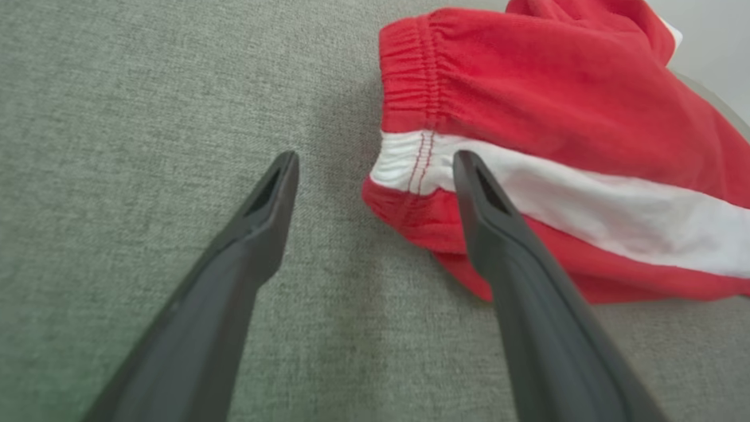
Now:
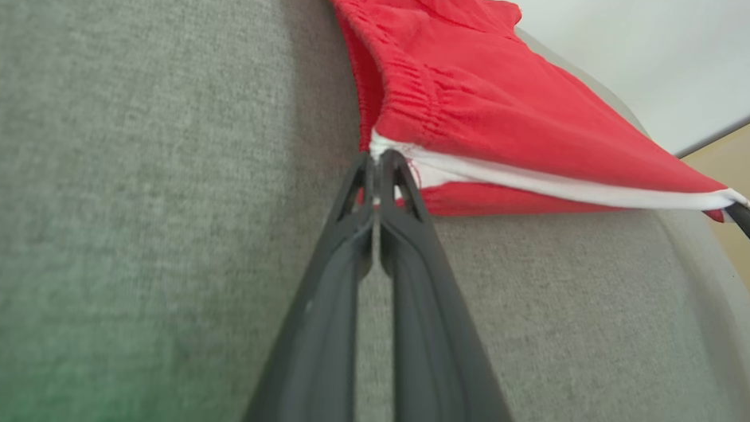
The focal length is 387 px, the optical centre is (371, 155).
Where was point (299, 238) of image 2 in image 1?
[357, 122]
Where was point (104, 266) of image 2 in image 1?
[235, 111]
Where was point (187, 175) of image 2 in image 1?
[282, 78]
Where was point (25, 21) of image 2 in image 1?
[195, 3]
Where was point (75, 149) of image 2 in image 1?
[221, 59]
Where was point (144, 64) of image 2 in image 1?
[257, 24]
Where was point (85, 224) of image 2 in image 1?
[226, 92]
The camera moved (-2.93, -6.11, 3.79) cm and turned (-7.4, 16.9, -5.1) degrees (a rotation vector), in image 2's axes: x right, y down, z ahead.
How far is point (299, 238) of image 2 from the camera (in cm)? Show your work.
Match in image 1: (357, 122)
Lens distortion: small
Corrected for the turn = (357, 122) rotated by (7.4, -16.9, 5.1) degrees = (242, 61)
Disparity in y = 61 − 238 = -177 px
Pixels from centre = 61 − 155 = -94 px
Depth = (focal length × move down − pixels from centre × move ahead) / disparity = (387 × (-6.11) − (-94) × 3.79) / (-177) = (-2364.57 − (-356.26)) / (-177) = -2008.31 / (-177) = 11.3 cm
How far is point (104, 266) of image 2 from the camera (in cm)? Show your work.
Match in image 1: (235, 111)
Lens distortion: small
Corrected for the turn = (235, 111) rotated by (7.4, -16.9, 5.1) degrees = (89, 27)
Disparity in y = 27 − 266 = -239 px
Pixels from centre = 27 − 155 = -128 px
Depth = (focal length × move down − pixels from centre × move ahead) / disparity = (387 × (-6.11) − (-128) × 3.79) / (-239) = (-2364.57 − (-485.12)) / (-239) = -1879.45 / (-239) = 7.9 cm
